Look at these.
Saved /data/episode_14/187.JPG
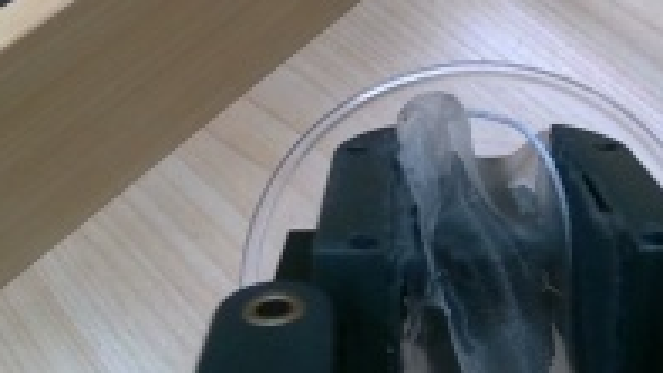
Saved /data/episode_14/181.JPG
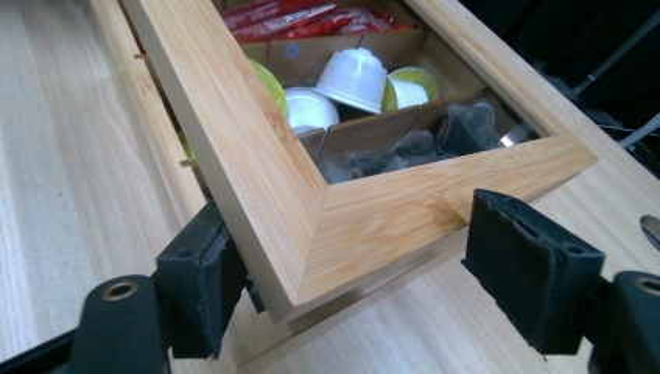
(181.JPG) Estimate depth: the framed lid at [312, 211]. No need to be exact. 8 cm
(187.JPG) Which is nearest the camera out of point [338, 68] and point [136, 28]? point [136, 28]
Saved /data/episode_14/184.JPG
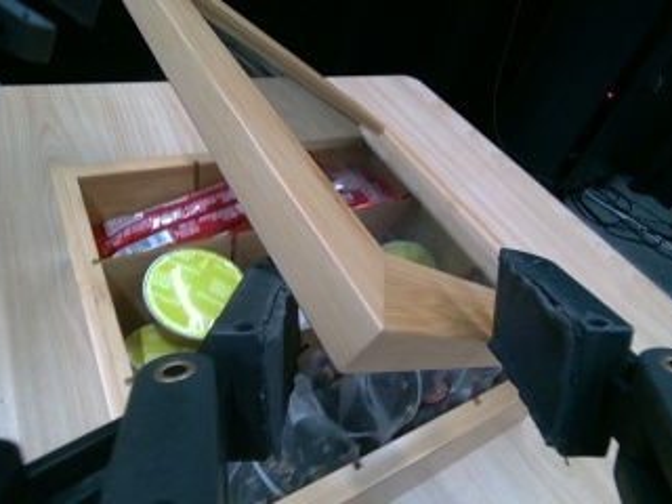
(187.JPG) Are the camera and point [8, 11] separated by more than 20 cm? no
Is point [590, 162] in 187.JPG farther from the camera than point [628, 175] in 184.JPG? no
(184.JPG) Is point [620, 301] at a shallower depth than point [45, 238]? no
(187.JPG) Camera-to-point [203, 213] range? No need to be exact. 22 cm
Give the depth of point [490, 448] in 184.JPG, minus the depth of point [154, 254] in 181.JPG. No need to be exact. 10 cm
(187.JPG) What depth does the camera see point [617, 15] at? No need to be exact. 23 cm
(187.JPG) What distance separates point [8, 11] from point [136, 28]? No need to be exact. 3 cm
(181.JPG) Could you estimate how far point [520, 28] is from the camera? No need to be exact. 148 cm
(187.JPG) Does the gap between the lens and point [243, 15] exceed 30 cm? no
